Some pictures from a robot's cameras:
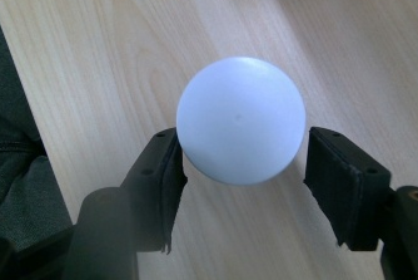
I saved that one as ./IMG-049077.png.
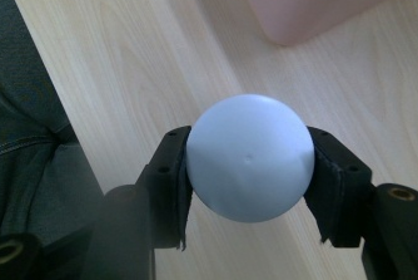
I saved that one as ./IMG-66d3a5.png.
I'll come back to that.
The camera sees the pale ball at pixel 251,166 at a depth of eight centimetres.
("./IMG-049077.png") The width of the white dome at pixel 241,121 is four centimetres.
